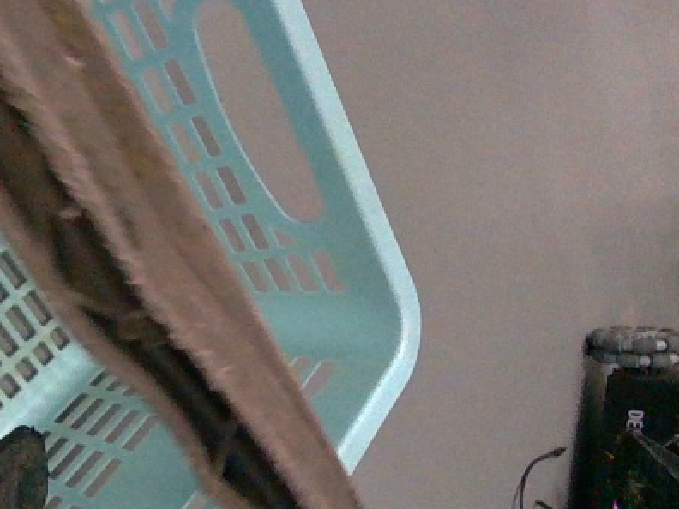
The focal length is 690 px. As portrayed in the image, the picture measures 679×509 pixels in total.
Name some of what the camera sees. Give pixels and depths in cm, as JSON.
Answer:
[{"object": "handle", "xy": [139, 299], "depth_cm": 7.7}]

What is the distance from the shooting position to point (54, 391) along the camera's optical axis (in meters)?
0.385

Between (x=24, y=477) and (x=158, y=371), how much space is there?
2.7 centimetres

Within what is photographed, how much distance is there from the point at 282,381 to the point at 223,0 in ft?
0.729

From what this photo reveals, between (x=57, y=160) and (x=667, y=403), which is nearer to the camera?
(x=57, y=160)

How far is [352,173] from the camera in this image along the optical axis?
1.004ft

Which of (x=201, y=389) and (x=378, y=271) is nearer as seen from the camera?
(x=201, y=389)

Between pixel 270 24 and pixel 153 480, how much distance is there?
210mm

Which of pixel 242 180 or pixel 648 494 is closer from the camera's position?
pixel 648 494

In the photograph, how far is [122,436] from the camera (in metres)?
0.345

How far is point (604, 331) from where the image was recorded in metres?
1.155

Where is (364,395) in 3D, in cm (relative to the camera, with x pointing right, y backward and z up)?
(1.1, -32.2, -6.6)

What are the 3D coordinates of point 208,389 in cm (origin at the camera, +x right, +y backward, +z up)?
(-1.6, -8.2, -1.7)

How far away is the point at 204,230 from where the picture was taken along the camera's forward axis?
0.304 feet

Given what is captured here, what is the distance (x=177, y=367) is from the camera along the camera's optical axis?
80 millimetres

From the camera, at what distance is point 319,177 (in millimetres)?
313

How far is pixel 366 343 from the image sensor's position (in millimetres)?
341

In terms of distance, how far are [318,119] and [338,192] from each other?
0.122 feet
